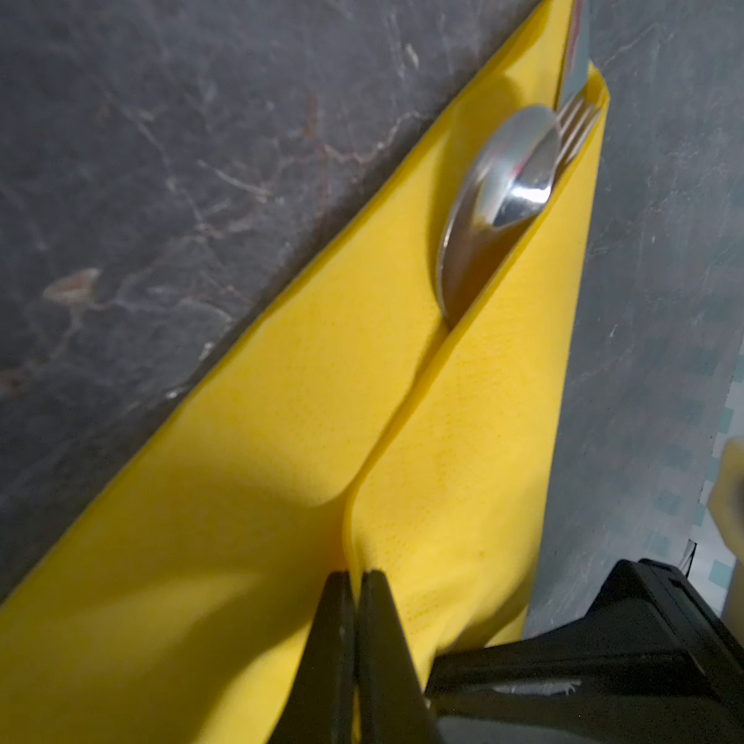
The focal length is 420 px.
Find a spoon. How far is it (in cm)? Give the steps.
Pixel: (506, 190)
Endpoints: (437, 301), (554, 111)
Apparent size = sqrt((554 - 437)^2 + (301 - 111)^2) = 223 px
True size: about 4.9 cm
Depth = focal length * true size / apparent size = 420 * 4.9 / 223 = 9.2 cm
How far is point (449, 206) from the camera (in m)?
0.09
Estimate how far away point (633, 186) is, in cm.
16.7
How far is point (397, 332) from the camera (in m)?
0.09
